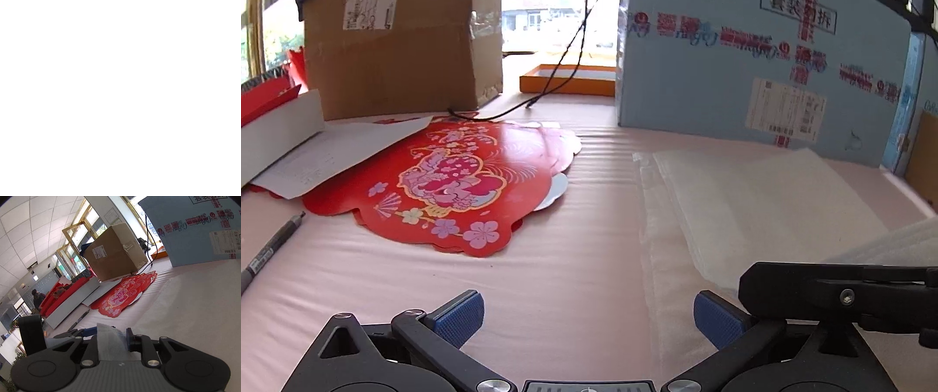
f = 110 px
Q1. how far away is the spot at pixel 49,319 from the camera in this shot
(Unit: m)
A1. 0.53 m

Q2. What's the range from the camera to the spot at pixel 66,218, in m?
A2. 2.30 m

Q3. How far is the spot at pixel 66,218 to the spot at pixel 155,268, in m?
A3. 3.41 m

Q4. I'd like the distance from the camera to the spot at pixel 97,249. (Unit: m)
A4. 0.64 m

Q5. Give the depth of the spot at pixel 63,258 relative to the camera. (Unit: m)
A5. 3.89 m

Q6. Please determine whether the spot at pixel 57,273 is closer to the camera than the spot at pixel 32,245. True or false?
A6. false

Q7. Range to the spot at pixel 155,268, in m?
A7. 0.46 m

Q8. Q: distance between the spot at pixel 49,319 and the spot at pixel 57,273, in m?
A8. 5.84 m

